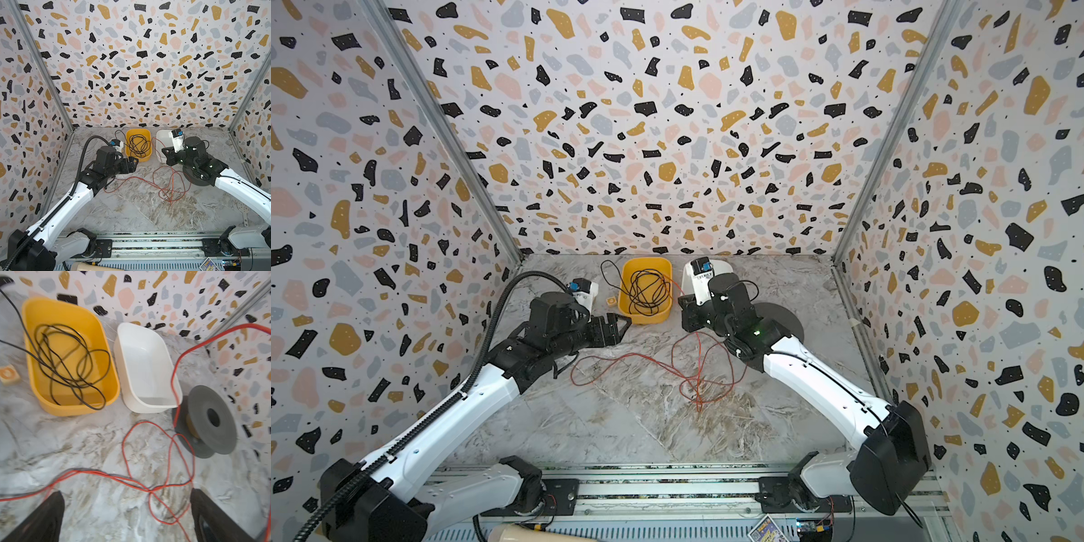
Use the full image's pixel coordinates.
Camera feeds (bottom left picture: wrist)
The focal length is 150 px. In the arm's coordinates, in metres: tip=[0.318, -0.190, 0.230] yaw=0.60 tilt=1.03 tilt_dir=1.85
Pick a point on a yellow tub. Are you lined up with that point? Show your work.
Yellow tub: pixel (64, 409)
Where the gripper would land if lowered straight down: (68, 501)
Error right in the image ~ -0.038 m
Error up in the image ~ 0.128 m
Image right, in the arm's axes = (cos(yaw), sin(yaw)) = (cos(0.60), sin(0.60)) = (0.825, 0.565)
Image up, in the arm's axes = (-sin(yaw), cos(yaw)) = (-0.565, 0.825)
Move = error right * image right + error up * image up = -0.038 * (0.825, 0.565) + 0.128 * (-0.565, 0.825) = (-0.104, 0.084) m
Goal = tip + move = (0.318, -0.190) + (-0.104, 0.084) = (0.214, -0.106) m
Distance to move = sqrt((-0.104)**2 + 0.084**2) = 0.134 m
Lined up (within 0.02 m)? 0.134 >= 0.02, so no
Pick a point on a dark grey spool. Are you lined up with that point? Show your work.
Dark grey spool: pixel (223, 435)
Where the gripper would land if lowered straight down: (68, 501)
Error right in the image ~ 0.382 m
Error up in the image ~ 0.149 m
Image right, in the arm's axes = (cos(yaw), sin(yaw)) = (cos(0.60), sin(0.60)) = (0.825, 0.565)
Image up, in the arm's axes = (-sin(yaw), cos(yaw)) = (-0.565, 0.825)
Move = error right * image right + error up * image up = 0.382 * (0.825, 0.565) + 0.149 * (-0.565, 0.825) = (0.231, 0.339) m
Goal = tip + move = (0.318, -0.190) + (0.231, 0.339) = (0.549, 0.149) m
Distance to move = sqrt(0.231**2 + 0.339**2) = 0.410 m
Lined up (within 0.02 m)? 0.410 >= 0.02, so no
